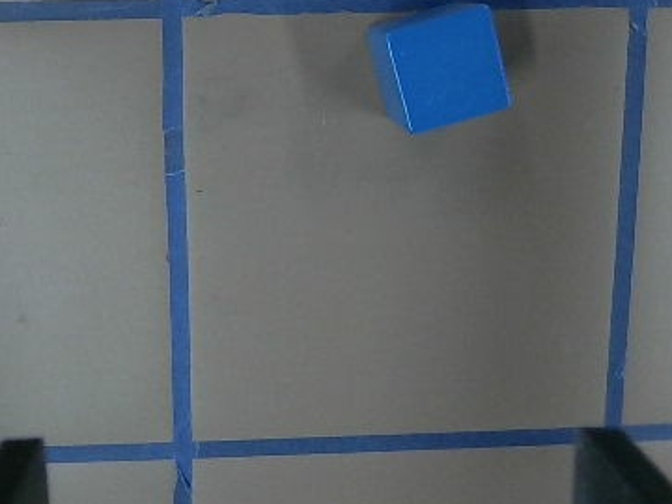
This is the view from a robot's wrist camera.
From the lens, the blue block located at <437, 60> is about 0.393 m away.
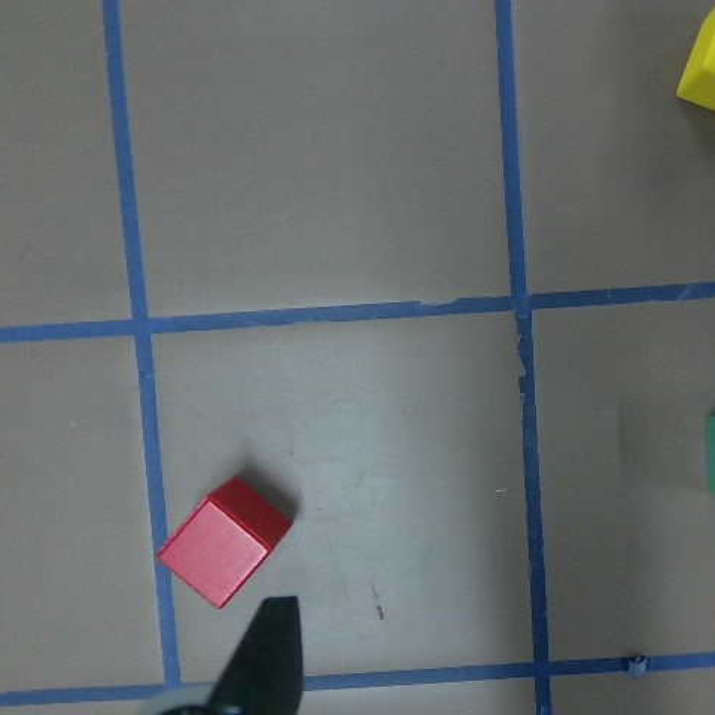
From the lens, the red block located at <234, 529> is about 0.395 m away.
